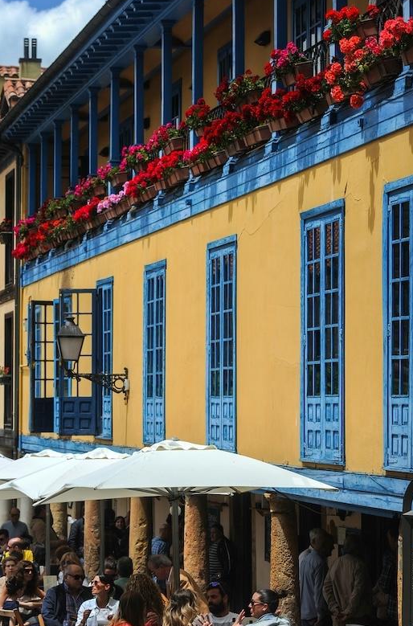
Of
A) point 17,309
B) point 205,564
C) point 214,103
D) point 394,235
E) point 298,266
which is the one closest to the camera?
point 394,235

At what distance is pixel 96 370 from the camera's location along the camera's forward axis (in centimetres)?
2355

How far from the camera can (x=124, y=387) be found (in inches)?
862

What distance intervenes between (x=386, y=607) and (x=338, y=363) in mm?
2448

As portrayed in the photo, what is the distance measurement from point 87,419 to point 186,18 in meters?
6.36

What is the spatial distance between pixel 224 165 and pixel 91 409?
7.16m

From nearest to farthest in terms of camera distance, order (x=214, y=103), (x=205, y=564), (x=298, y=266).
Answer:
(x=298, y=266), (x=205, y=564), (x=214, y=103)

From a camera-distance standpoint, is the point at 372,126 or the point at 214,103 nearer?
the point at 372,126

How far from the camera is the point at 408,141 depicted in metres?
12.3

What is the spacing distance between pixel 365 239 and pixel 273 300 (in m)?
2.63

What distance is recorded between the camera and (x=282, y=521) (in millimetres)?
15284

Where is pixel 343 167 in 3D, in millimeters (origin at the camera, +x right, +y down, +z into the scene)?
(1239, -1315, 13751)

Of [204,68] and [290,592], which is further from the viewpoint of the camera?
[204,68]

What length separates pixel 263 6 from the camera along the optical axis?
19924 mm

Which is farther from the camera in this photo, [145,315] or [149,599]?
[145,315]

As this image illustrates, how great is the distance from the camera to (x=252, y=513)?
803 inches

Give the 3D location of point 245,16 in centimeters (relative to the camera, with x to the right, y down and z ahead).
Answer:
(52, -392, 2016)

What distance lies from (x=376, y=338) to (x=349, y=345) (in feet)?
2.17

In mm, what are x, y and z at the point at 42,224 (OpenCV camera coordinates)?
(-2931, -1584, 27266)

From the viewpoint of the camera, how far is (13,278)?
1296 inches

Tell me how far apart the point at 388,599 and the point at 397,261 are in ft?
11.9

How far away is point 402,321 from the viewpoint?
12366mm

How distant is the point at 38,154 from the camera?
3123 cm
